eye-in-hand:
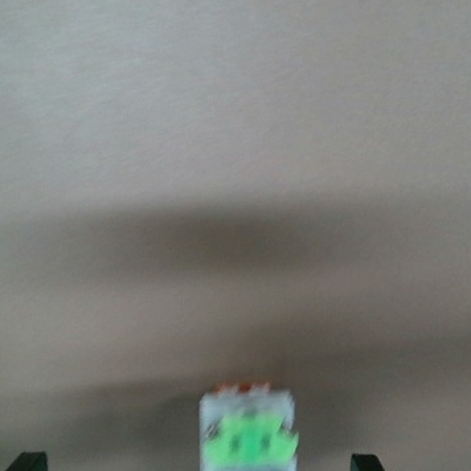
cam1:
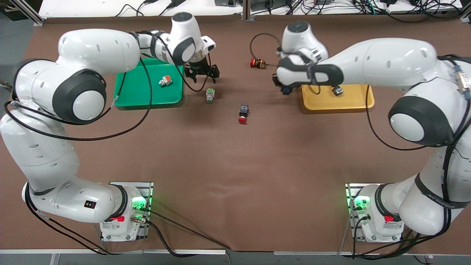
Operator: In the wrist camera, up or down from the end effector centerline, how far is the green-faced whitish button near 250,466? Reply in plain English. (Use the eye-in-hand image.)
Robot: It's 0.8 inches down.
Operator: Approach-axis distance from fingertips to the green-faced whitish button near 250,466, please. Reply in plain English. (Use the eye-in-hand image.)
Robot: About 1.7 inches.
